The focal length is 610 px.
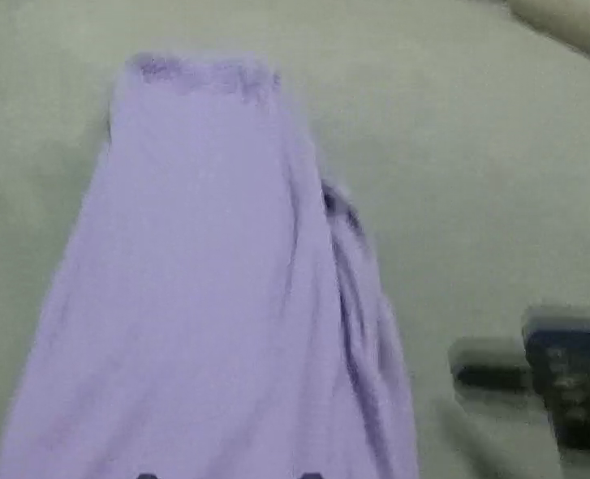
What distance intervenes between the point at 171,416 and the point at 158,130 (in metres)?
0.255

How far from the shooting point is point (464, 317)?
0.293 meters

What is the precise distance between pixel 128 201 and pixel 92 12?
0.594 meters

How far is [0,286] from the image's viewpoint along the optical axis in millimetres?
254

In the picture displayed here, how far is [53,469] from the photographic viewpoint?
0.172 metres

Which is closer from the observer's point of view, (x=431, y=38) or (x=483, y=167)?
(x=483, y=167)

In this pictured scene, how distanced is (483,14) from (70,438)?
1424mm

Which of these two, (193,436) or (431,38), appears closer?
(193,436)

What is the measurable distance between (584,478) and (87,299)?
0.733ft

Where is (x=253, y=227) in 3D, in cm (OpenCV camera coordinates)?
(-2.1, -0.6, 31.8)

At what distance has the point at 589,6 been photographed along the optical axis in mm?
1187

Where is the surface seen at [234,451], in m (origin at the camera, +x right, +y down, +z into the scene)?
(-0.020, 0.071, 0.194)

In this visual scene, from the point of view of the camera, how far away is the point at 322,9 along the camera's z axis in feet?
3.234

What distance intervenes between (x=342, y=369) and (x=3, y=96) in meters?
0.400

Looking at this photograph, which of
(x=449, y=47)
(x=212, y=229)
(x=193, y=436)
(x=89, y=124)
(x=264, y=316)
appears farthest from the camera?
(x=449, y=47)

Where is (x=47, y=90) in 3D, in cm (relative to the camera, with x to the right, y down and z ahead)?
(-21.0, -13.7, 48.8)

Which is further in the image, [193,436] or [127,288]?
[127,288]

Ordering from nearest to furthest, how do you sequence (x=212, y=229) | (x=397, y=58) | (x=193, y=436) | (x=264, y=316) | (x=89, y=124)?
(x=193, y=436) → (x=264, y=316) → (x=212, y=229) → (x=89, y=124) → (x=397, y=58)

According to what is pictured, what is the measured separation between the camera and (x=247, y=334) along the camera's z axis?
0.246 meters

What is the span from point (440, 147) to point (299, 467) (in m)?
0.355

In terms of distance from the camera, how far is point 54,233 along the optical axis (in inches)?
11.70

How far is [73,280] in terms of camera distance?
0.258 m

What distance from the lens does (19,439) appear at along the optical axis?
179 mm
